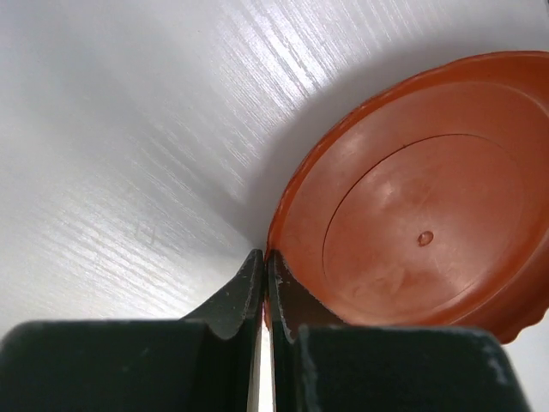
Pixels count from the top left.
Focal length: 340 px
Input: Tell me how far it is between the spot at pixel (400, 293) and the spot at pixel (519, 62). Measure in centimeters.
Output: Around 11cm.
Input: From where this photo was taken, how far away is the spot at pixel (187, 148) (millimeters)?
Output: Around 123mm.
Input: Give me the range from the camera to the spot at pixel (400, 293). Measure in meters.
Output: Around 0.17m.
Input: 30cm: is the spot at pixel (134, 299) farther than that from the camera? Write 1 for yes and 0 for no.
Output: 0
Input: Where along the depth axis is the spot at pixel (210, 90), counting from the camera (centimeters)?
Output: Around 11cm.
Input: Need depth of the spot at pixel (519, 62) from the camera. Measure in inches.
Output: Around 5in.
